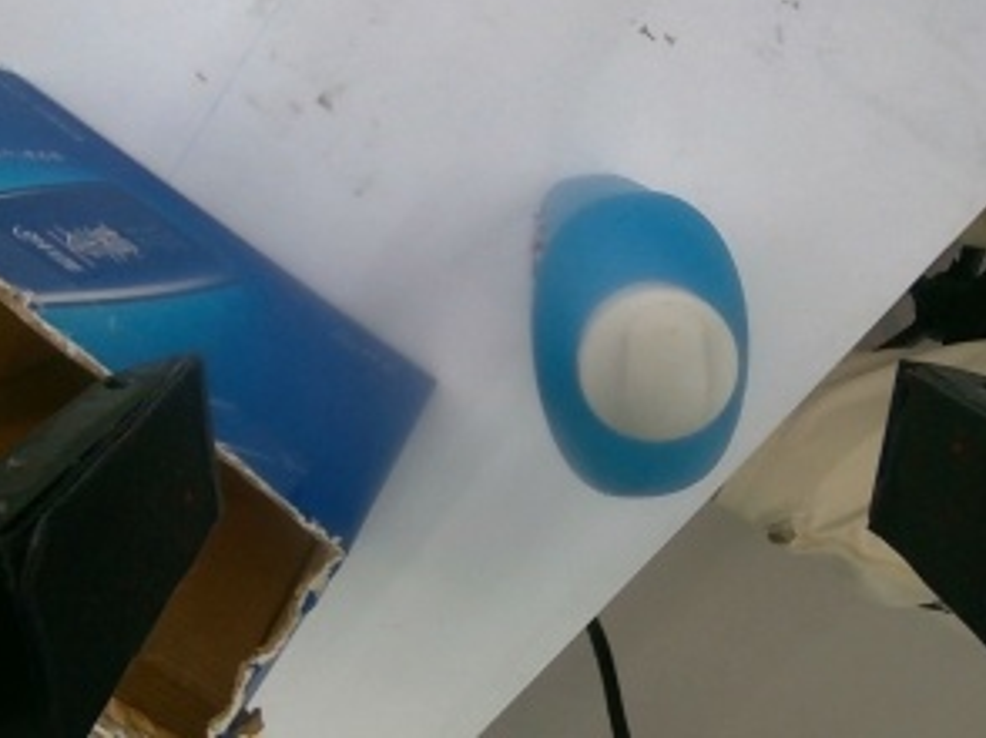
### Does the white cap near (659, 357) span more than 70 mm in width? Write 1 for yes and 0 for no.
0

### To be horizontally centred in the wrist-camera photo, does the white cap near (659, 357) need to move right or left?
Left

